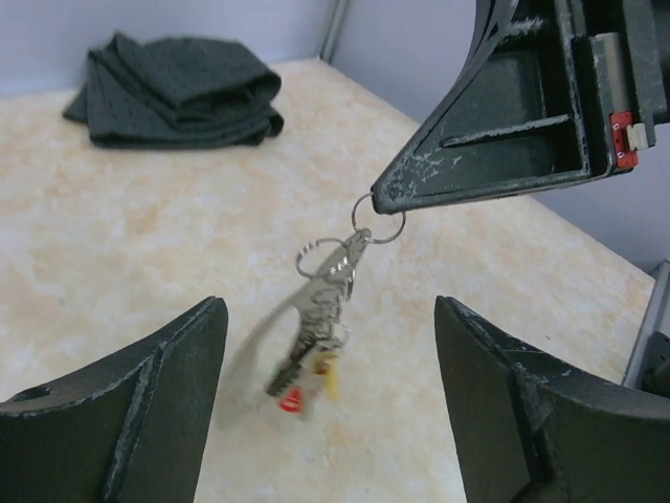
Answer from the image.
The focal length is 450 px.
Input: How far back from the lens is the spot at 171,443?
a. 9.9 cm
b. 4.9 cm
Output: a. 9.9 cm
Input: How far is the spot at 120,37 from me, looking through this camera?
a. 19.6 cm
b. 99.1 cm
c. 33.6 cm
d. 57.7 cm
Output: d. 57.7 cm
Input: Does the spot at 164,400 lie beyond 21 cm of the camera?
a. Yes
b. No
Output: b. No
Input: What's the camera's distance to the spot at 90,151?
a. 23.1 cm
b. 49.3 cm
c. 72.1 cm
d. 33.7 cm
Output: b. 49.3 cm
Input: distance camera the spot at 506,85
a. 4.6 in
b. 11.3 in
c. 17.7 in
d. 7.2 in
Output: d. 7.2 in
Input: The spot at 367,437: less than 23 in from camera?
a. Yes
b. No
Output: a. Yes
